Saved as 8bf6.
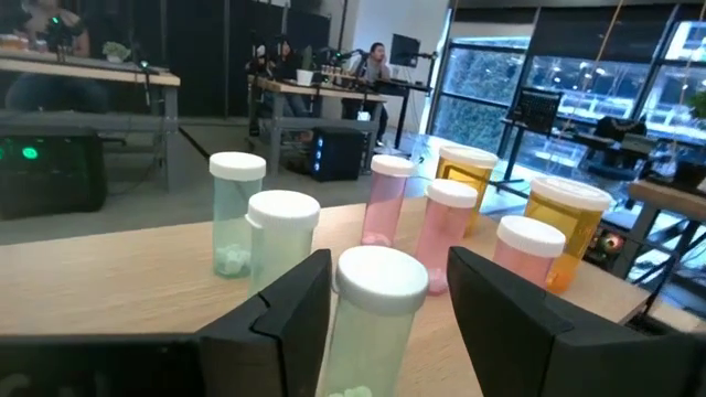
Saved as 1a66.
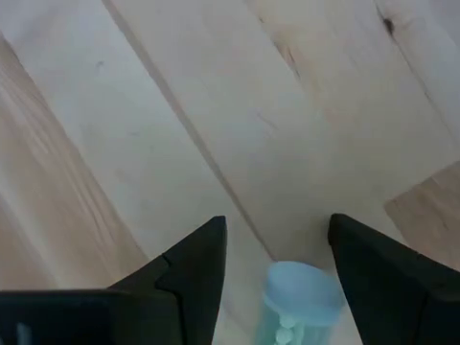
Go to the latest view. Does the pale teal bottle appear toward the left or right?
Right.
